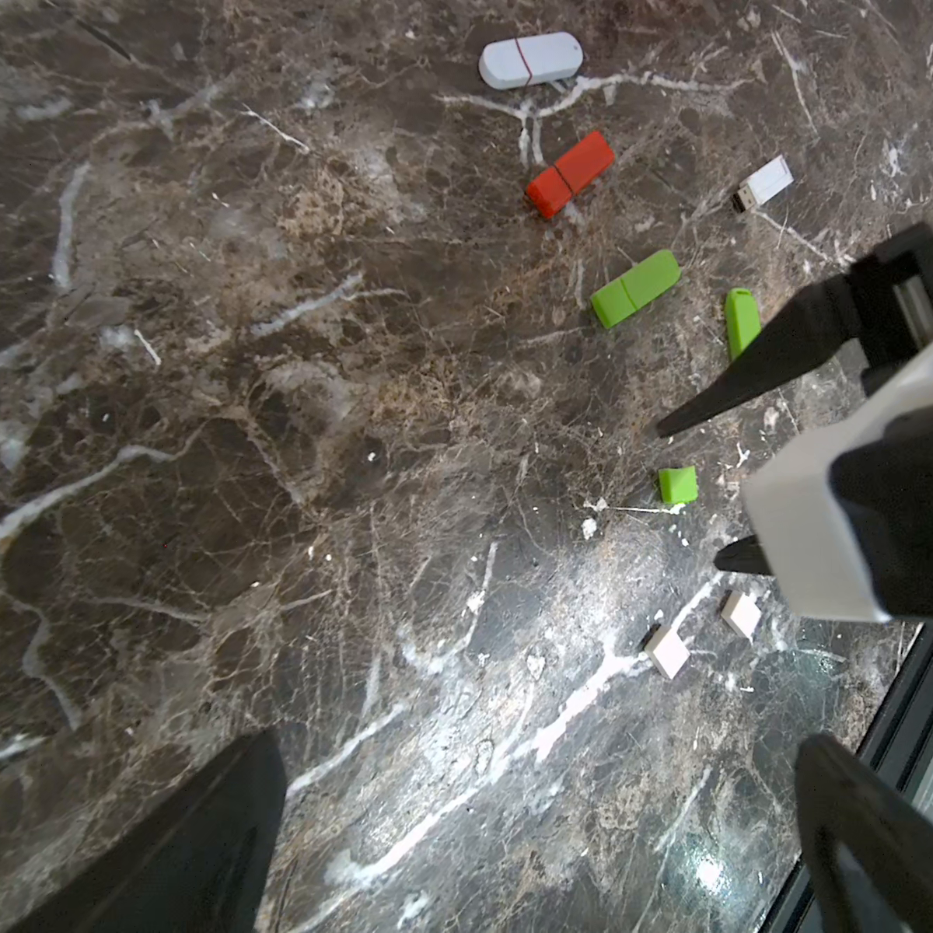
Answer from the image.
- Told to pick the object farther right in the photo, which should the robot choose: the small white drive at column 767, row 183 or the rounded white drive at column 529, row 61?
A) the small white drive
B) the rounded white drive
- A
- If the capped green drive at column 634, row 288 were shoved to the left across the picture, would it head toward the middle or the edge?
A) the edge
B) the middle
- B
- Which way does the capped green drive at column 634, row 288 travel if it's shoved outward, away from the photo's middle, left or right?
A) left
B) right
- B
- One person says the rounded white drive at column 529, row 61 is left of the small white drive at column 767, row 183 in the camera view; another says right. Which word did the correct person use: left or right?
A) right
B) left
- B
